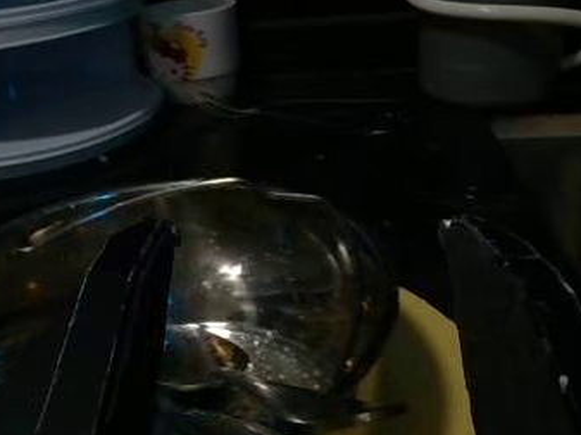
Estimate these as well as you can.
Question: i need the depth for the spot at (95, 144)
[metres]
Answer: Roughly 0.506 metres from the viewpoint.

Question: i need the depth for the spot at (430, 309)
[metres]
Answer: Roughly 0.288 metres from the viewpoint.

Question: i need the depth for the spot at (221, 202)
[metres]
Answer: Roughly 0.271 metres from the viewpoint.

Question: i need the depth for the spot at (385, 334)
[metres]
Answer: Roughly 0.184 metres from the viewpoint.

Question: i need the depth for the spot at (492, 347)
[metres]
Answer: Roughly 0.091 metres from the viewpoint.

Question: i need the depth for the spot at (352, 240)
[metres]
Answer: Roughly 0.240 metres from the viewpoint.

